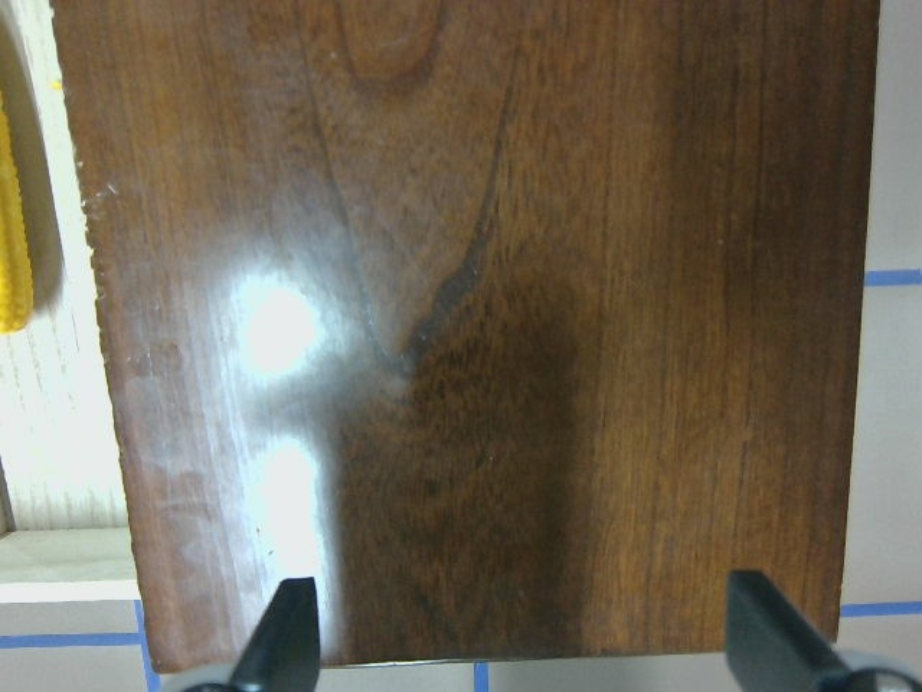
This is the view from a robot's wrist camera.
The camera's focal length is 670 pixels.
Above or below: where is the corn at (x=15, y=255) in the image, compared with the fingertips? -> In the image, the corn at (x=15, y=255) is above the fingertips.
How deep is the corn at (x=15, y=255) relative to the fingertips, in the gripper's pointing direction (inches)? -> Projected onto the approach axis, the distance from the fingertips to the corn at (x=15, y=255) comes to 5.3 inches.
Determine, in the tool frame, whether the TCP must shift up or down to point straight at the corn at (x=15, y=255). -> In the tool frame, pointing straight at the corn at (x=15, y=255) requires the gripper to move up.
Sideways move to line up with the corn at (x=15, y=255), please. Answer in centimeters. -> The TCP must translate sideways to align with the corn at (x=15, y=255), by 20.7 centimeters left.
